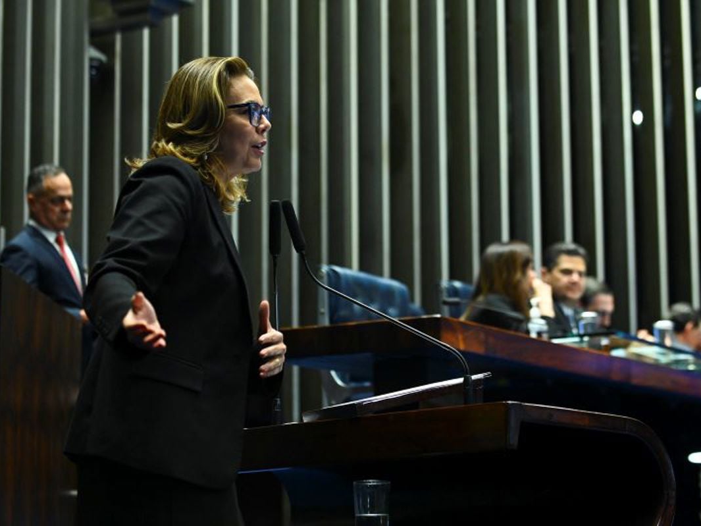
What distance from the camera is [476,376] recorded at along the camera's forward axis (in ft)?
14.4

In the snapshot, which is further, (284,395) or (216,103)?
(284,395)

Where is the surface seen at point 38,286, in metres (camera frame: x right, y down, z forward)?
(-1.10, 0.08, 9.26)

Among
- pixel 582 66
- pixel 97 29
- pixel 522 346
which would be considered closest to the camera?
pixel 522 346

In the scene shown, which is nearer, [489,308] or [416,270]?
[489,308]

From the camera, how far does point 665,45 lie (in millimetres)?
14632

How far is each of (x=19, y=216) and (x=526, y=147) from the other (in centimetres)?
355

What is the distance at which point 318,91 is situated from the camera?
42.3ft

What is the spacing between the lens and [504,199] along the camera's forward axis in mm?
13664

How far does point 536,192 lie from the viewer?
1380 centimetres

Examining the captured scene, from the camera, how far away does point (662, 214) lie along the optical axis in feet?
46.0

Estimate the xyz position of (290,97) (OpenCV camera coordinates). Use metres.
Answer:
(-0.29, -0.80, 12.65)

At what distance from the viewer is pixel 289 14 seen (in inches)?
507

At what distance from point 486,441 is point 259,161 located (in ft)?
1.79

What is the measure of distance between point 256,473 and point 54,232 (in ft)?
15.0

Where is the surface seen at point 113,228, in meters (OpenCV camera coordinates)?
(-0.32, -0.05, 3.54)

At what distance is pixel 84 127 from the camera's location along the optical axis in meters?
11.4

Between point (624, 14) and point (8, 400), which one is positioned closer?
point (8, 400)

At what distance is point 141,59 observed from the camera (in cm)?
1209

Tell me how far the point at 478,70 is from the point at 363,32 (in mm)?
861

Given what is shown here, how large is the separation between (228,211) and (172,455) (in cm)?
66

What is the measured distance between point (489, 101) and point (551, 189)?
0.64 m

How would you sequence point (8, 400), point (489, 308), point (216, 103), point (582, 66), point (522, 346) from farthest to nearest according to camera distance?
point (582, 66)
point (489, 308)
point (522, 346)
point (8, 400)
point (216, 103)
